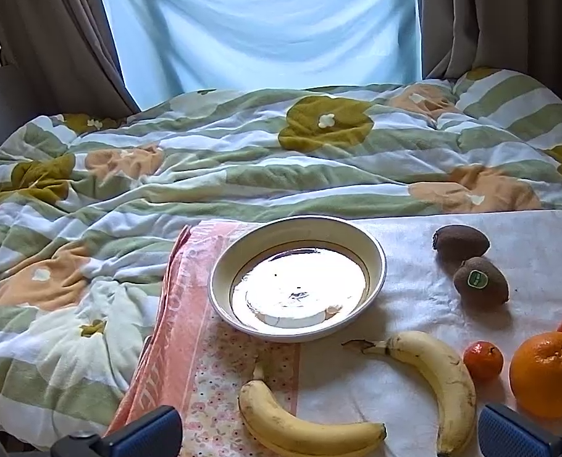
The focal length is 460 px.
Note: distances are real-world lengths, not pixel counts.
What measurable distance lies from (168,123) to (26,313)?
85.0 centimetres

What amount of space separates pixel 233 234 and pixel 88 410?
1.300 ft

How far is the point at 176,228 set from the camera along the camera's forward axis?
1033 mm

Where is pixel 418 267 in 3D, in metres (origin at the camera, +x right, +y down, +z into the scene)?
(0.163, 0.045, 0.530)

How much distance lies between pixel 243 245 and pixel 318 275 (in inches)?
4.13

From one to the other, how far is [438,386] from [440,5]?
1.331 meters

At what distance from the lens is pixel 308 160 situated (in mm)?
1119

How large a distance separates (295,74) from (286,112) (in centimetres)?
48.6

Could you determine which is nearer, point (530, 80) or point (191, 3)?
point (530, 80)

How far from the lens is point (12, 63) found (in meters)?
1.550

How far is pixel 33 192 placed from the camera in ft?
3.760

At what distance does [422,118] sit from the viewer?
115.2 cm

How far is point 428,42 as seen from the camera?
143.2 centimetres

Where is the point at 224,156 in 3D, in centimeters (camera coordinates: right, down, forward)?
(-15.1, -19.3, 121.2)

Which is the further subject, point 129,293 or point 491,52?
point 491,52

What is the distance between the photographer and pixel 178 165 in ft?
4.018

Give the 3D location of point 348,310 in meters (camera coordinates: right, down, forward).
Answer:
(0.071, 0.087, 0.479)

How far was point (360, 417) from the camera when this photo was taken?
0.385 metres

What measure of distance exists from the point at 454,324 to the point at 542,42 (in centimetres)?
138.1

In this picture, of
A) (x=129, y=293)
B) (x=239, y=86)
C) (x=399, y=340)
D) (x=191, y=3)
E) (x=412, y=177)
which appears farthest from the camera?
(x=239, y=86)

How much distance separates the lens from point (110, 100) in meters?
1.682

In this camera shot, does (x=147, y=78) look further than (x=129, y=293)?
Yes

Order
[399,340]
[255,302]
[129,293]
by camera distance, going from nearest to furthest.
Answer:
[399,340]
[255,302]
[129,293]
